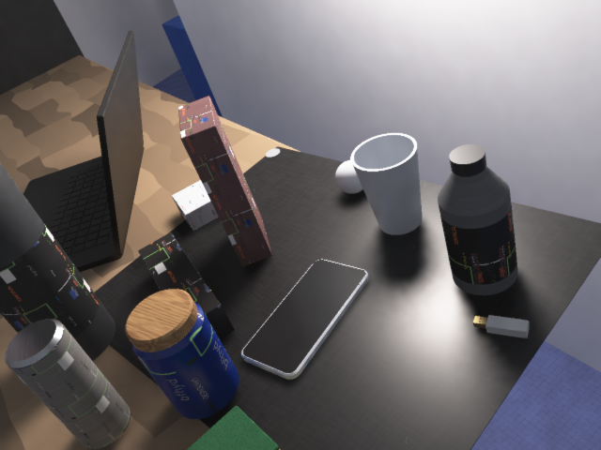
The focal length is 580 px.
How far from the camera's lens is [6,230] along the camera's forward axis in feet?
1.801

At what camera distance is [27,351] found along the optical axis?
48.3 centimetres

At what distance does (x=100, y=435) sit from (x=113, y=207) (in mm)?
309

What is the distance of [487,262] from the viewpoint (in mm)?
531

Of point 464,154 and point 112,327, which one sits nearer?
point 464,154

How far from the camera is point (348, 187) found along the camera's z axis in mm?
731

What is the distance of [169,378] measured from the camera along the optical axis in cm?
50.0

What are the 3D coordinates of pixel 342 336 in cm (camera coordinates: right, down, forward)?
(4.1, 11.0, 57.1)

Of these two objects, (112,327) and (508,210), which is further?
(112,327)

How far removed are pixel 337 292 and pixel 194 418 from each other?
0.189 metres

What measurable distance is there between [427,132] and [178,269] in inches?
28.06

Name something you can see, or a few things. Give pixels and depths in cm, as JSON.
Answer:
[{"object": "ball", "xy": [347, 178], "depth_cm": 72.6}, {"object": "box", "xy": [185, 277], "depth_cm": 65.0}, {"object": "plug", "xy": [503, 325], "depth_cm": 51.2}, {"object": "cup", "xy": [391, 183], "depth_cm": 60.9}]

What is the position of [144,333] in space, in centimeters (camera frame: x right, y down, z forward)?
(-13.1, 9.1, 48.5)

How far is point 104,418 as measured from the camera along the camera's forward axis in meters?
0.534

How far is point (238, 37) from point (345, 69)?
0.464 meters

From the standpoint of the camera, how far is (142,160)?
3.364ft

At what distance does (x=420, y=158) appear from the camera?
4.186 feet

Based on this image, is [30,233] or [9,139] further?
[9,139]
